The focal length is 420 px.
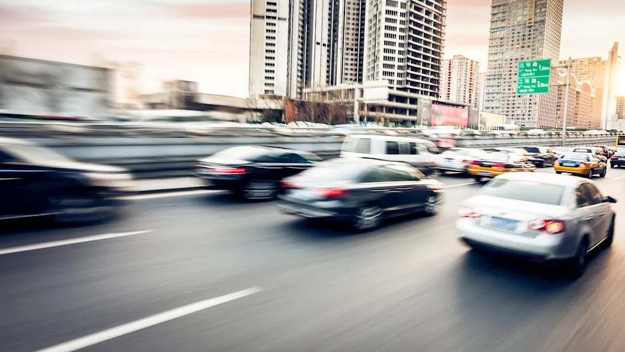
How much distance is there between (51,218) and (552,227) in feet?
25.7

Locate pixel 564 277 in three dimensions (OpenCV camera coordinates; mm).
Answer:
(3489, 1409, 5714)

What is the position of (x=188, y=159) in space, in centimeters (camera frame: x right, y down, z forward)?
(-430, -58, 1478)

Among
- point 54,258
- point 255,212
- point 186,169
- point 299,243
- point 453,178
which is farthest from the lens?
point 453,178

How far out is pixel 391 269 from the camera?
5.89 meters

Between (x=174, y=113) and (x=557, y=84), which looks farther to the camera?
(x=174, y=113)

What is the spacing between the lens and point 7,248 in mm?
6071

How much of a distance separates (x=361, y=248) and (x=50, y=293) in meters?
4.23

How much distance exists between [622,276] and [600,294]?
105cm

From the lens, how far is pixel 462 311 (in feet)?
14.9

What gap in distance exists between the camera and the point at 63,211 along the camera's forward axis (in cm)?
734

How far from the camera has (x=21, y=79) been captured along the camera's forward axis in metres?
42.1

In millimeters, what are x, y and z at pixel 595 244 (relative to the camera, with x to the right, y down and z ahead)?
(4449, 1070, 6458)

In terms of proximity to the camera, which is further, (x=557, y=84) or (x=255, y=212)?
(x=557, y=84)

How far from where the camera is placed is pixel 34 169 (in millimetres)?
6954

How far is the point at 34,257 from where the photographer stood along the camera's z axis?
18.9ft

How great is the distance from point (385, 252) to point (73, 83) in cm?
4469

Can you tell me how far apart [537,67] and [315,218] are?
29.3 m

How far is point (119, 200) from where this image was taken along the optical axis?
28.4ft

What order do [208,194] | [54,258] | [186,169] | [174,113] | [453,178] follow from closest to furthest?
[54,258] → [208,194] → [186,169] → [453,178] → [174,113]

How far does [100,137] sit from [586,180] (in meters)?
13.2

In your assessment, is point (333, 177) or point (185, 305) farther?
point (333, 177)

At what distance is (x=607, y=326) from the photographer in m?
4.26
